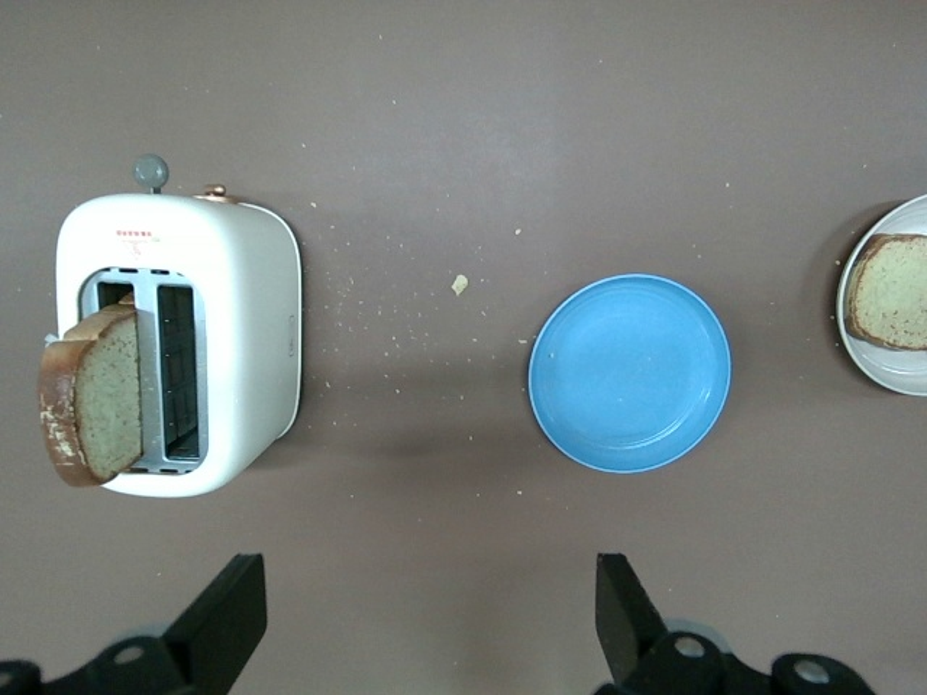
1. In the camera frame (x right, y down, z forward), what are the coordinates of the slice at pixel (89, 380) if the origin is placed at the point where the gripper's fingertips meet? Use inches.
(-8.7, -1.8, 6.9)
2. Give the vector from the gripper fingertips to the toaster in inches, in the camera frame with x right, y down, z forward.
(-6.6, -5.0, 8.7)
